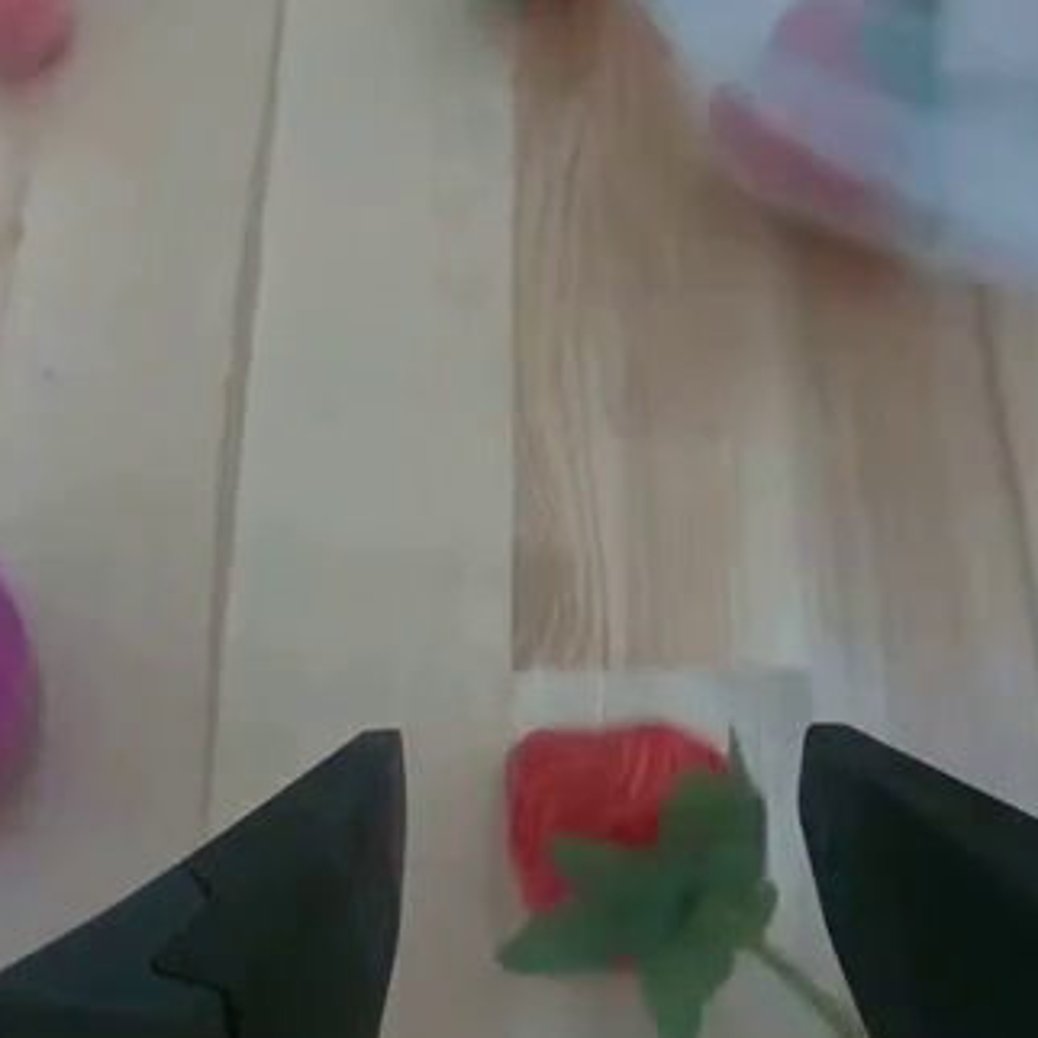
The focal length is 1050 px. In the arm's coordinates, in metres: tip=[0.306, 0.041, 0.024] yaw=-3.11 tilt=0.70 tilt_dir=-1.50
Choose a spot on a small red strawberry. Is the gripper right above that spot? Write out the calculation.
Small red strawberry: pixel (607, 817)
Going straight down, the gripper lands at: (605, 779)
Error right in the image ≈ 0.001 m
Error up in the image ≈ -0.004 m
Image right, in the arm's axes = (cos(yaw), sin(yaw)) = (cos(-3.11), sin(-3.11)) = (-1.000, -0.032)
Image up, in the arm's axes = (-sin(yaw), cos(yaw)) = (0.032, -1.000)
Move = error right × image right + error up × image up = 0.001 × (-1.000, -0.032) + (-0.004) × (0.032, -1.000) = (-0.001, 0.004) m
Target = tip + move = (0.306, 0.041) + (-0.001, 0.004) = (0.305, 0.045) m
Distance to move = √((-0.001)² + 0.004²) = 0.004 m
Lined up (within 0.02 m)? 0.004 < 0.02, so yes
